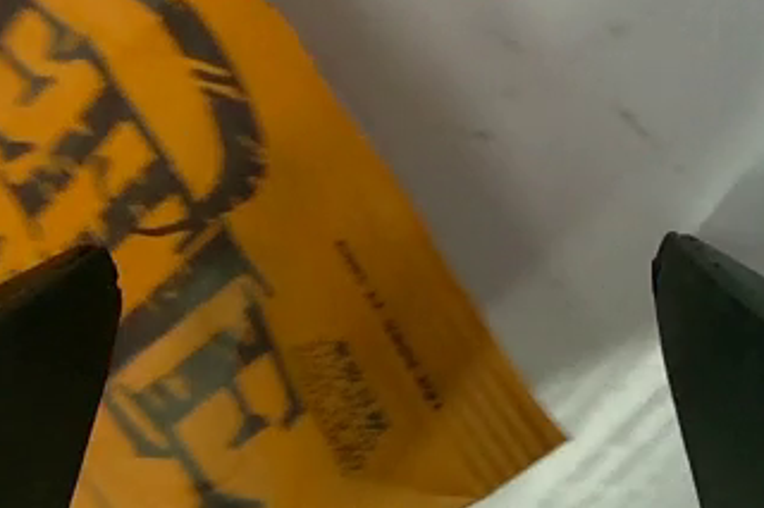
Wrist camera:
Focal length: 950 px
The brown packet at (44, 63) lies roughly 7 centimeters from the fingertips.
